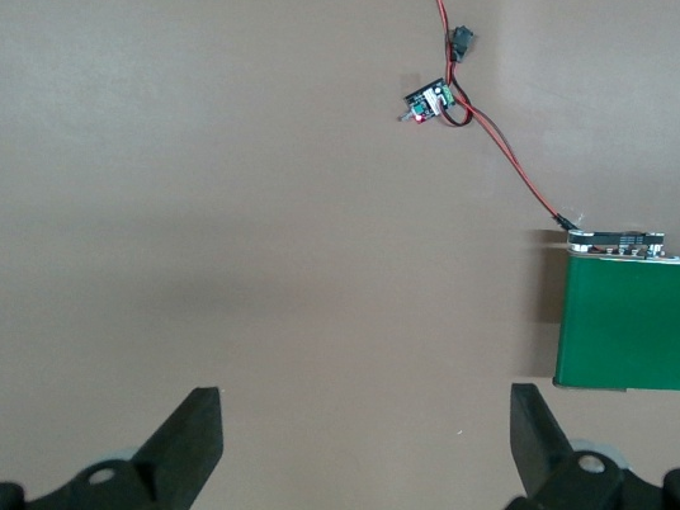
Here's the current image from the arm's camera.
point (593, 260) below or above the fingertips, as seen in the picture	above
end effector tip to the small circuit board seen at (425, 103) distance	17.5 inches
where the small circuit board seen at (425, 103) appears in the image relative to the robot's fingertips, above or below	above
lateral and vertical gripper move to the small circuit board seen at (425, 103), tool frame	1.5 inches right, 5.9 inches up
